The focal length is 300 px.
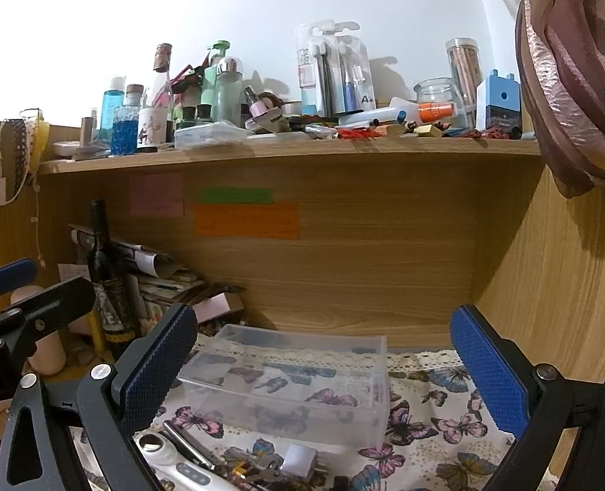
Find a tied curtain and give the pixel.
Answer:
[600,66]

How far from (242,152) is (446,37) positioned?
1.468ft

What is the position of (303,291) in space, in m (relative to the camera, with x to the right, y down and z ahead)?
(0.001, 0.084, 0.553)

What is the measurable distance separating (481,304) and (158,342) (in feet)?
1.608

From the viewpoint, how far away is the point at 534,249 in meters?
0.272

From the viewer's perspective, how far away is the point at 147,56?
1.739 feet

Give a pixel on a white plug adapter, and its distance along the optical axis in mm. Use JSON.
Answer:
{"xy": [300, 460], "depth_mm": 257}

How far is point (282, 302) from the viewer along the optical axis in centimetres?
56.6

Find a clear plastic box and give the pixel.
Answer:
(291,384)

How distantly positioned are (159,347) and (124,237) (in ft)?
2.135

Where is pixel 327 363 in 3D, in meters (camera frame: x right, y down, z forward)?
(0.040, 0.198, 0.479)

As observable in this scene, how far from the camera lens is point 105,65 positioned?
557 millimetres

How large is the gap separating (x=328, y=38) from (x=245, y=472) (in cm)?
60.4

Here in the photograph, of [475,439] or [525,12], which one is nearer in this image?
[525,12]

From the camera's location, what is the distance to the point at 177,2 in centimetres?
48.7

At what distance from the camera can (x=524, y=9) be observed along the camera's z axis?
0.096m

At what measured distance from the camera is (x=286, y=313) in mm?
569

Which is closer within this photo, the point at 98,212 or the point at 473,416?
the point at 473,416

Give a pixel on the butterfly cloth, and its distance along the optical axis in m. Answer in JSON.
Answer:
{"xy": [433, 448], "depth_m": 0.277}

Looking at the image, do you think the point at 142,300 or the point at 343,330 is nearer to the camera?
the point at 142,300

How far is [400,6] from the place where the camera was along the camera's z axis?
41.4cm
